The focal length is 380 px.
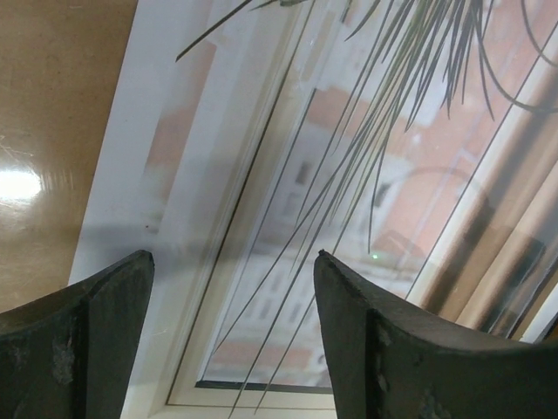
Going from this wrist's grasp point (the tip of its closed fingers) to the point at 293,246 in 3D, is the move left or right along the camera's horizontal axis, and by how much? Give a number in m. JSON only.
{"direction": "right", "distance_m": 0.026}

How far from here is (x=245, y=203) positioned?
15.5 centimetres

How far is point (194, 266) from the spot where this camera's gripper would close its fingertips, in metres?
0.02

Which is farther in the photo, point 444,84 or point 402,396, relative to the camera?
point 444,84

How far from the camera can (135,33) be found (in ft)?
0.39

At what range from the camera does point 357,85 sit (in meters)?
0.15

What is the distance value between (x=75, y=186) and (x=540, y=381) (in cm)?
13.5

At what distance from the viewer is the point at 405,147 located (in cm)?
17.3

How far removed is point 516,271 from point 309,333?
0.14 metres

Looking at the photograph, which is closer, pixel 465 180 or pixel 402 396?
pixel 402 396

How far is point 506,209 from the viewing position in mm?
213

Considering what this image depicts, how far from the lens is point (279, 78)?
0.14 m

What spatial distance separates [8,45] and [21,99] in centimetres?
1.6

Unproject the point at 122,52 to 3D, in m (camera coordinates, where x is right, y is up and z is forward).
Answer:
(-0.051, 0.051, 0.119)

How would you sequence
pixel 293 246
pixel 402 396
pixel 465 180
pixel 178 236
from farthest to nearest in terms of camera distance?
pixel 465 180 → pixel 293 246 → pixel 178 236 → pixel 402 396

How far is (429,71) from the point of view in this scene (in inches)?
6.40

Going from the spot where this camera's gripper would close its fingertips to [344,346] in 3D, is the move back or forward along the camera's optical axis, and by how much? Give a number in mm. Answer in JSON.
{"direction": "back", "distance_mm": 45}

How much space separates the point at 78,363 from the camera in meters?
0.08

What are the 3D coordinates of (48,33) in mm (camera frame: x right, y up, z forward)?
(-71, 54, 110)

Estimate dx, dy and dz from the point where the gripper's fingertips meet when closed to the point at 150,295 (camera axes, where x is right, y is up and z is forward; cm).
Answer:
(-3.3, -1.7, 0.1)

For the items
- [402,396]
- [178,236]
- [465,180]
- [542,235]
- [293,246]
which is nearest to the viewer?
[402,396]

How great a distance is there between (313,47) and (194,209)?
0.08 meters

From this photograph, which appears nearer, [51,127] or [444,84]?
[51,127]

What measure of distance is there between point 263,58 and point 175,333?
122 millimetres

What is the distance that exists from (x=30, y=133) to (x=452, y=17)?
16.5 centimetres

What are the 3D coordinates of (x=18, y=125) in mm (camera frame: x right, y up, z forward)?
(-85, 28, 115)

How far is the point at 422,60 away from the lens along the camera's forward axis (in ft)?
0.52
